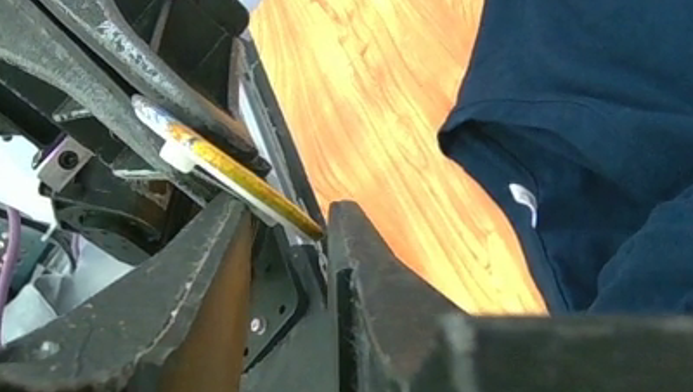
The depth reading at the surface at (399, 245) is 43.0 centimeters.
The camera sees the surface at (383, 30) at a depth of 53.0 centimeters.
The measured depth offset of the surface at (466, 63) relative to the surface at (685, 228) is 25.1 centimeters.
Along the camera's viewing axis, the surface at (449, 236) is 40.1 centimeters out.
